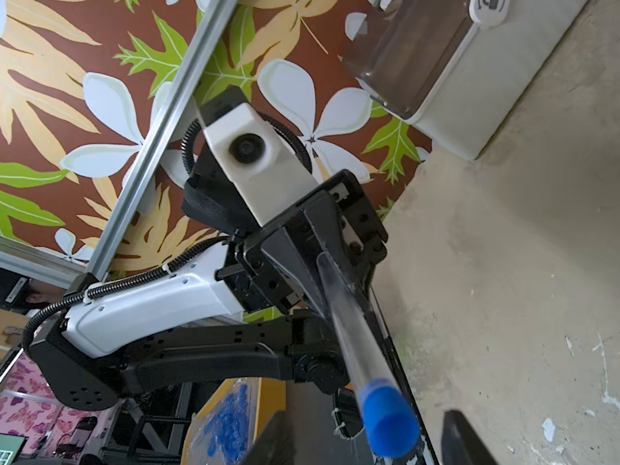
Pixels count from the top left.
<question>Give me the side offset to the blue stopper, measured from the fingertips. I need it in mm. Leave out the unit. Count right as positive.</question>
<answer>5</answer>
<question>What distance separates the blue stopper from the camera (mm)? Leave out the unit.</question>
<answer>88</answer>
